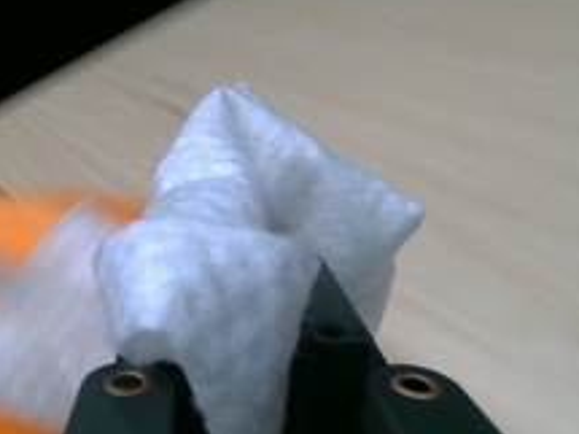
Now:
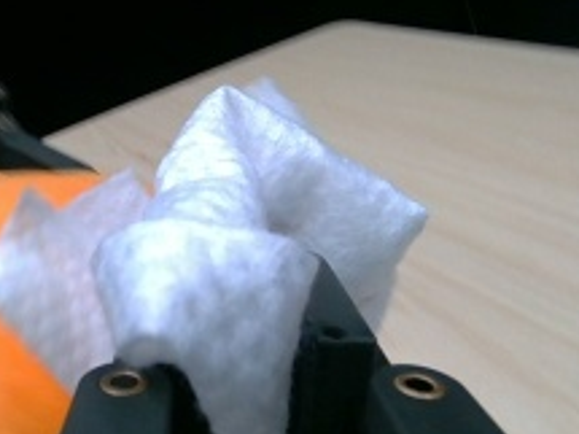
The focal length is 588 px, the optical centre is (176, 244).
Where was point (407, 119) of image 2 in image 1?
[397, 26]
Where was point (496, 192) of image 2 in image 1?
[482, 89]
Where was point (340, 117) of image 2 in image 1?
[328, 32]
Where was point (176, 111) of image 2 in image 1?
[166, 48]
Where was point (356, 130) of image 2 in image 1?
[344, 44]
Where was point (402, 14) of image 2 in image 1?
out of view
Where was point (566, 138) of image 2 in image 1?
[563, 23]
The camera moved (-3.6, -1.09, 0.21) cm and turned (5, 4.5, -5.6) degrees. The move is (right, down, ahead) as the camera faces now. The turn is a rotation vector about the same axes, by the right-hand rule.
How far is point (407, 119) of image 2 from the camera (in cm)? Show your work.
In image 1: (397, 26)
Lens distortion: small
Corrected for the turn = (397, 26) rotated by (-5, -4.5, 5.6) degrees = (357, 107)
Disparity in x = 357 - 407 = -50 px
Pixels from centre = 357 - 176 = 181 px
Depth = (focal length × move right - pixels from centre × move ahead) / disparity = (588 × (-3.6) - 181 × 0.21) / (-50) = (-2116.8 - 38.01) / (-50) = -2154.81 / (-50) = 43.1 cm
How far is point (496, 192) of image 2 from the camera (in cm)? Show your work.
In image 1: (482, 89)
Lens distortion: small
Corrected for the turn = (482, 89) rotated by (-5, -4.5, 5.6) degrees = (431, 174)
Disparity in x = 431 - 496 = -65 px
Pixels from centre = 431 - 176 = 255 px
Depth = (focal length × move right - pixels from centre × move ahead) / disparity = (588 × (-3.6) - 255 × 0.21) / (-65) = (-2116.8 - 53.55) / (-65) = -2170.35 / (-65) = 33.4 cm
